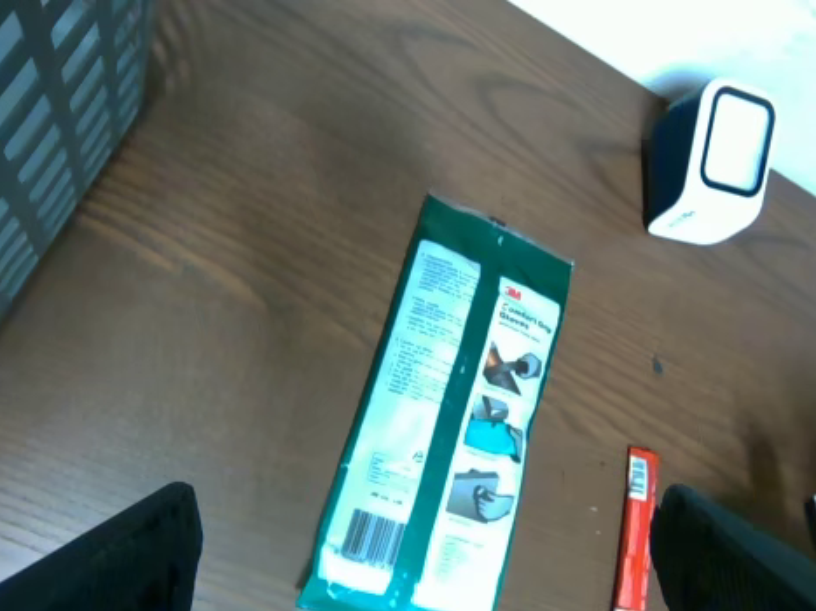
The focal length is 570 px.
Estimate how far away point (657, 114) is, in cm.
55.5
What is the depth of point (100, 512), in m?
0.325
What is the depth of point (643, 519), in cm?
45.7
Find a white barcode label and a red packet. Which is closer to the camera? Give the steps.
White barcode label: pixel (373, 540), depth: about 36.6 cm
Red packet: pixel (633, 569), depth: about 44.5 cm
Comparison: 36.6 < 44.5
Closer: white barcode label
